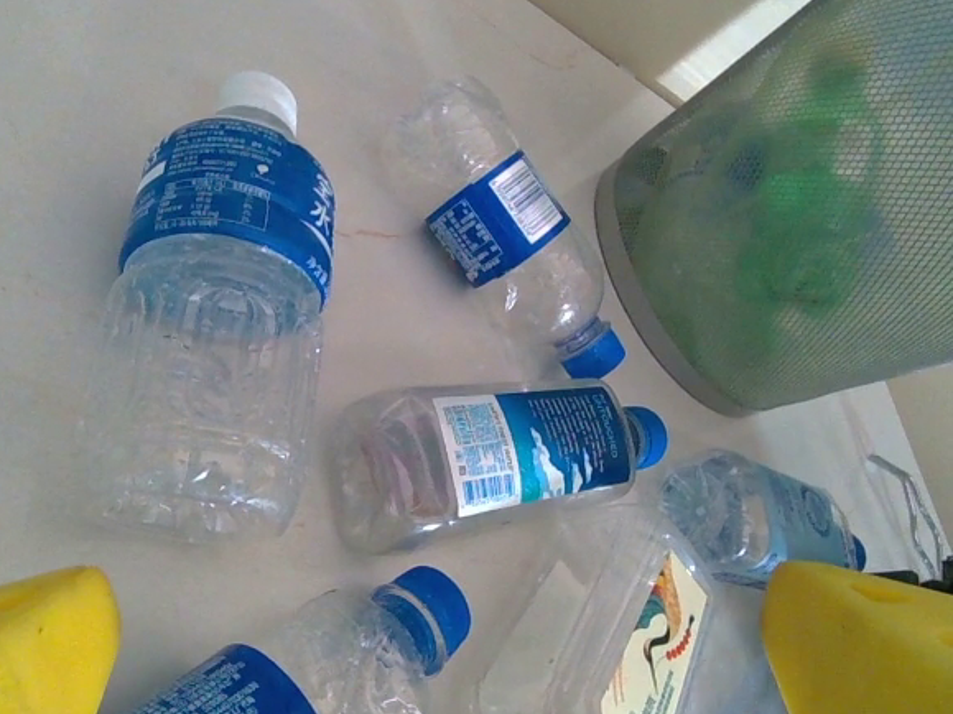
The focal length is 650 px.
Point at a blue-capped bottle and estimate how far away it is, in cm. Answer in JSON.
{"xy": [311, 672], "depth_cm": 15.7}
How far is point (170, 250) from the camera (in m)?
0.178
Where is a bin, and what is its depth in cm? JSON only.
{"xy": [789, 211], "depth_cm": 33.3}
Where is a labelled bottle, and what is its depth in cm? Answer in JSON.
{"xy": [492, 458], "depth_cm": 22.2}
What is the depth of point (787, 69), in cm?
33.9
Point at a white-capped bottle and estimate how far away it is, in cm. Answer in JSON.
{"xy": [221, 318], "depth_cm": 17.1}
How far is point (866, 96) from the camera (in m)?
0.300
